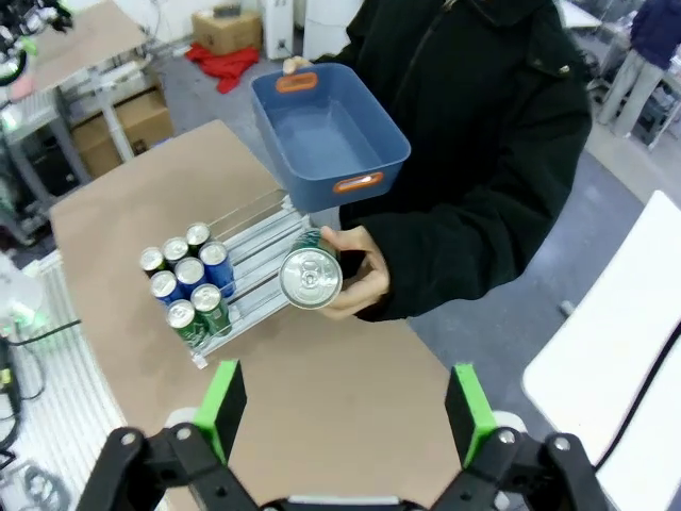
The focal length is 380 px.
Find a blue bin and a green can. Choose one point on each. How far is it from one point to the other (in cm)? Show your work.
Blue bin: pixel (338, 151), depth ≈ 67.6 cm
Green can: pixel (206, 297), depth ≈ 63.6 cm
Difference across the image ≈ 34.7 cm
Depth difference = 67.6 − 63.6 = 4.0 cm
Total distance = √(difference across the image² + depth difference²) = √(34.7² + 4.0²) = 34.9 cm
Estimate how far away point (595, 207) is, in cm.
226.0
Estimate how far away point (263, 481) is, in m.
0.606
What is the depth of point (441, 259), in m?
0.466
